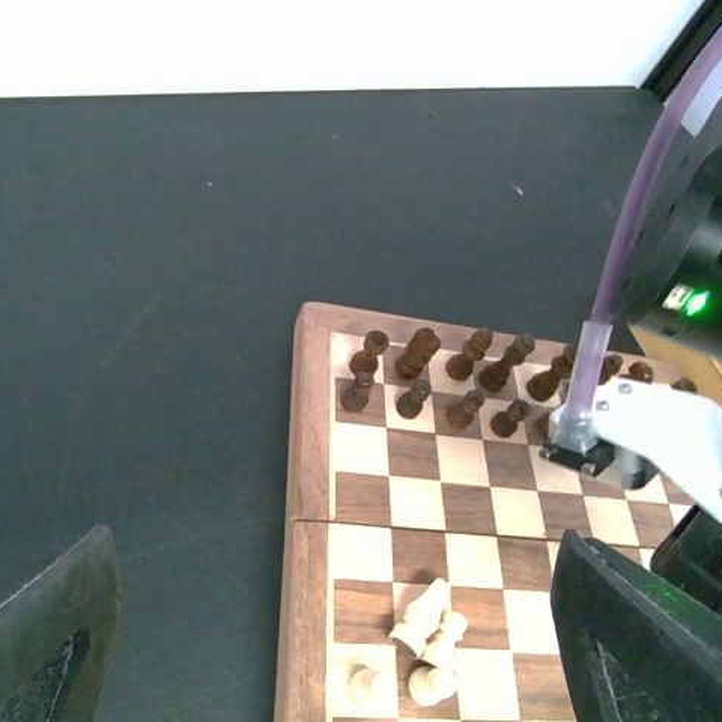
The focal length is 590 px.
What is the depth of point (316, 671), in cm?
26.5
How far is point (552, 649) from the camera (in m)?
0.298
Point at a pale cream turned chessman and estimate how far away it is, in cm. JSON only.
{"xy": [420, 620], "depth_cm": 27.5}
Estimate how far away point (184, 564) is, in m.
0.299
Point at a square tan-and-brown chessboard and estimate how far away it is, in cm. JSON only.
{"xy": [400, 503], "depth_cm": 31.9}
